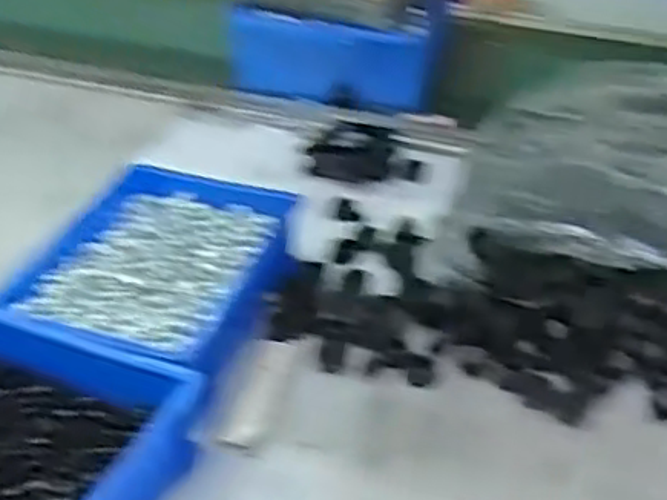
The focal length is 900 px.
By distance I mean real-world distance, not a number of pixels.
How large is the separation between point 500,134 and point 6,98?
0.515 m

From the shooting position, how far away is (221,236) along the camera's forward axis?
2.236 feet

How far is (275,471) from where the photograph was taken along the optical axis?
21.43 inches

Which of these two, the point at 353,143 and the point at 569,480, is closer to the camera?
the point at 569,480

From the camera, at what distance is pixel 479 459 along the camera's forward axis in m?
0.549

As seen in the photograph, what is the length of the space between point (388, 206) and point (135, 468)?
348 millimetres

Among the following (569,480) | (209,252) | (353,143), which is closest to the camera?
(569,480)

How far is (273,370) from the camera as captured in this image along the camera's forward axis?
1.994ft

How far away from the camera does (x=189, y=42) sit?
55.11 inches

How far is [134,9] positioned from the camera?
1365mm

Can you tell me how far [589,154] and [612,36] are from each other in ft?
1.435

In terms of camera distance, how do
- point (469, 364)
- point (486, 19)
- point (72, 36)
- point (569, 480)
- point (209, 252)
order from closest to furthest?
1. point (569, 480)
2. point (469, 364)
3. point (209, 252)
4. point (486, 19)
5. point (72, 36)

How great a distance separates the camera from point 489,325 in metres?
0.622

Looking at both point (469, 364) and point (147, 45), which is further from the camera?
point (147, 45)

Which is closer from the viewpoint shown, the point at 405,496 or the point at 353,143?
the point at 405,496

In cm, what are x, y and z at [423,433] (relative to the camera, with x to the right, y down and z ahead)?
(5.7, 11.6, 56.9)

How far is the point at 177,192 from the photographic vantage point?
702 millimetres

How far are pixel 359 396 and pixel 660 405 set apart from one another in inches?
7.67

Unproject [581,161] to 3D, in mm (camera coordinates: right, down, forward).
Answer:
(202, -72, 724)

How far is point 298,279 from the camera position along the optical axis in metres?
0.688

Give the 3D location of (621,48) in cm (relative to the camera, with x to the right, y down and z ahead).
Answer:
(35.7, -25.0, 110.2)

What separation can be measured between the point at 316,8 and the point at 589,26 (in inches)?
15.95

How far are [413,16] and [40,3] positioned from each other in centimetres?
65.9
